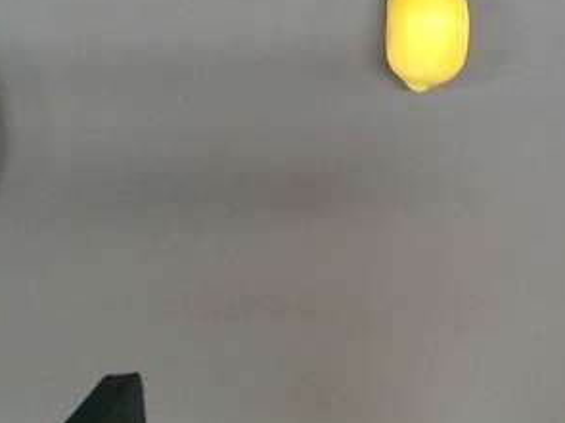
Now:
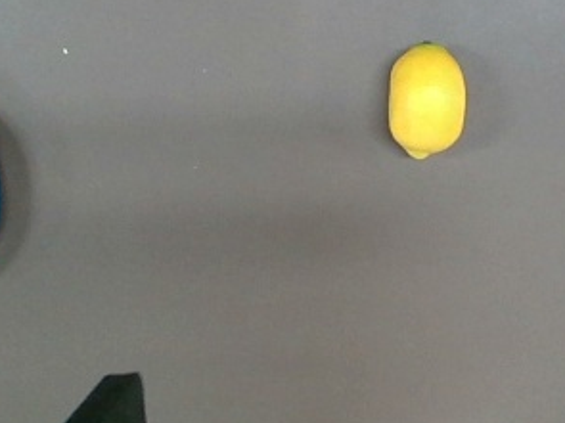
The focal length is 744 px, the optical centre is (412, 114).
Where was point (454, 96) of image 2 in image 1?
[457, 23]
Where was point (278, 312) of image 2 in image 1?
[270, 255]
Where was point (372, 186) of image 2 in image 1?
[368, 121]
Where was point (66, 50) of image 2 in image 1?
out of view
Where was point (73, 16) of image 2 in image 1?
out of view
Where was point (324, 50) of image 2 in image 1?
out of view
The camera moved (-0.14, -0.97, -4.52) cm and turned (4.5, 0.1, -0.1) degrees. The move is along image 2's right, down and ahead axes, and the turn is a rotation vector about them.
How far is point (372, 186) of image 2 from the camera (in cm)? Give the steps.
Same point in image 1: (368, 121)
Lens distortion: small
Without the rotation = (368, 121) rotated by (-4.5, -0.1, 0.1) degrees = (366, 180)
Disparity in x = 366 − 372 = -6 px, too small to triangulate
Depth ≈ 63.5 cm
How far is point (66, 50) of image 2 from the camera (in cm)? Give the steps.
Same point in image 1: out of view, so can't triangulate
Depth ≈ 62.5 cm
